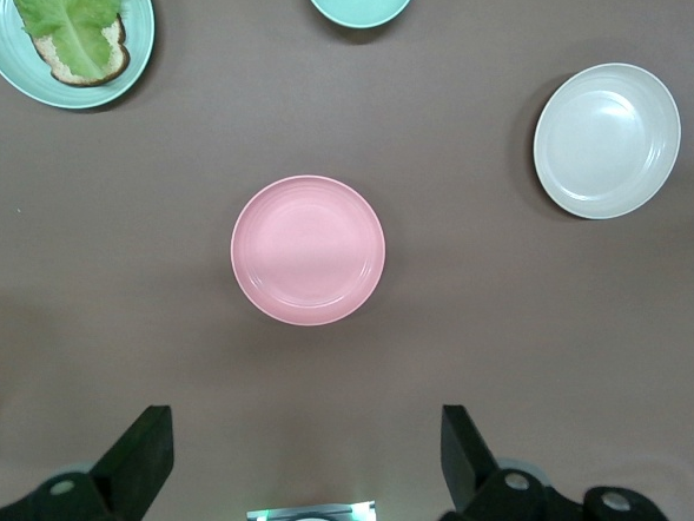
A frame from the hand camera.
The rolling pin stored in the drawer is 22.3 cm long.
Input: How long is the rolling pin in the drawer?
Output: 22.3 cm
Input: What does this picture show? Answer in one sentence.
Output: It shows a top-down view of several round dishes on a grey-brown surface, with dark gripper parts at the bottom edge.
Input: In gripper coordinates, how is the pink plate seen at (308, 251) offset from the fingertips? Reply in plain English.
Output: Move 2.9cm to the left, 1.2cm up and 44.6cm forward.
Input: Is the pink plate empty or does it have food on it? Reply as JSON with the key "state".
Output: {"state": "empty"}
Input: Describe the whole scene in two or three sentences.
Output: A pink plate sits near the middle of a plain grey-brown surface, with a white plate to its upper right and part of a mint-green dish at the top edge. In the top left corner, a mint-green plate holds a slice of bread with a green leaf on it. Two dark gripper fingers reach in from the bottom, with part of a pale, shiny object between them.
